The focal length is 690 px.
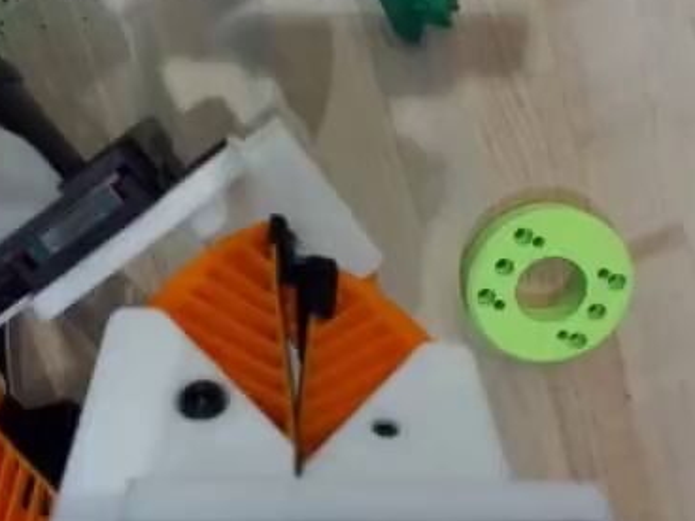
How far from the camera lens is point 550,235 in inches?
14.66

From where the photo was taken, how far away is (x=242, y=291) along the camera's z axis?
6.82 inches

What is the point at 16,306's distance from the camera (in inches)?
8.38

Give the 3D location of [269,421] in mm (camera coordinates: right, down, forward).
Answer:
(-17, 34, 148)

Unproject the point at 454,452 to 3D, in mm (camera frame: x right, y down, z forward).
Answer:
(21, 38, 140)

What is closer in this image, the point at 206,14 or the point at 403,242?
the point at 206,14

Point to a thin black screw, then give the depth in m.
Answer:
(284,274), 0.179 m

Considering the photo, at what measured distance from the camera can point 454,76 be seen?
14.27 inches

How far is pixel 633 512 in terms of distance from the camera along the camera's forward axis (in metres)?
0.453

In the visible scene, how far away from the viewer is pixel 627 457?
440mm

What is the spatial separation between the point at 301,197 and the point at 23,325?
265 millimetres

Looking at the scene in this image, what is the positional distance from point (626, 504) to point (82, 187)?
40.2 centimetres

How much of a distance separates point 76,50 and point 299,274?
237 millimetres

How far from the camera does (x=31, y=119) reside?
0.190 metres

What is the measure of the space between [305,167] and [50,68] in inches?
8.74

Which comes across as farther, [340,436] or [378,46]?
[378,46]

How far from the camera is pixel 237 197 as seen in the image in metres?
0.195

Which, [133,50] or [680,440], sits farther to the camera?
[680,440]
